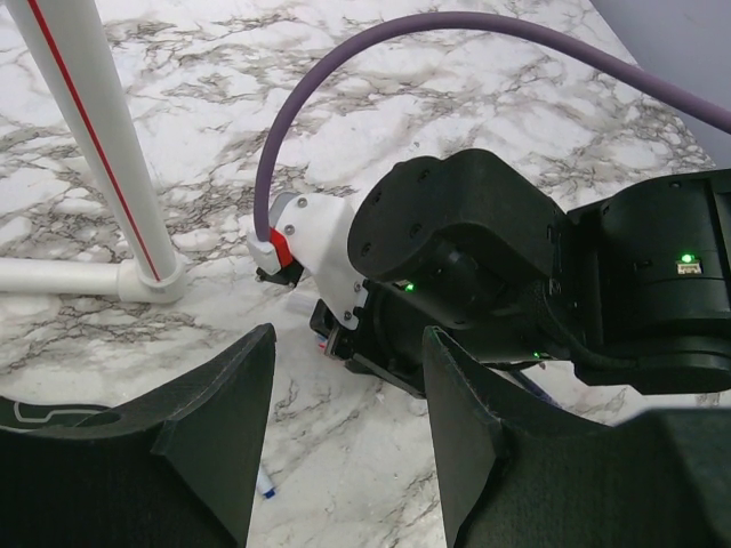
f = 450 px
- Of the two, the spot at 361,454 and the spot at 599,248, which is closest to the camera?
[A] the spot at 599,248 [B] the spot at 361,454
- [A]
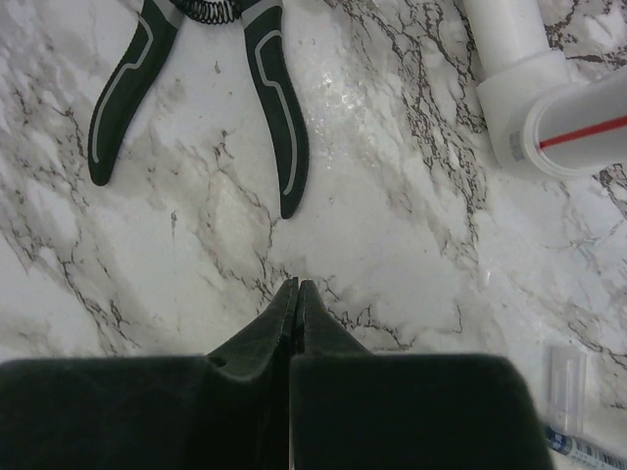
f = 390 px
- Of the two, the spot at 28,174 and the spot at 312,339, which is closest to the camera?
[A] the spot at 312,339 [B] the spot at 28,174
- [A]
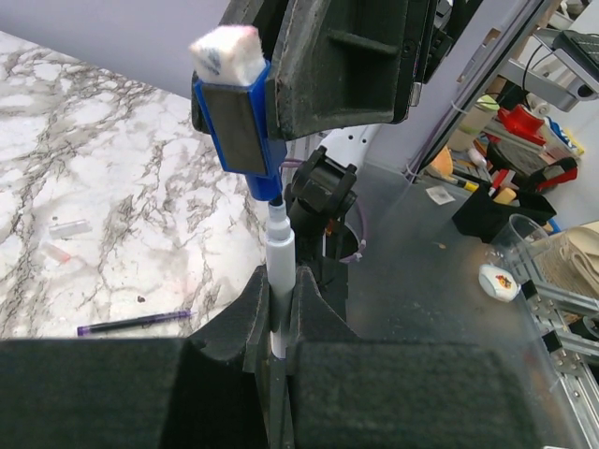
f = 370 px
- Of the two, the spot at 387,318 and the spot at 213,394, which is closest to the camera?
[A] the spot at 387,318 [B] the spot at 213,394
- [B]
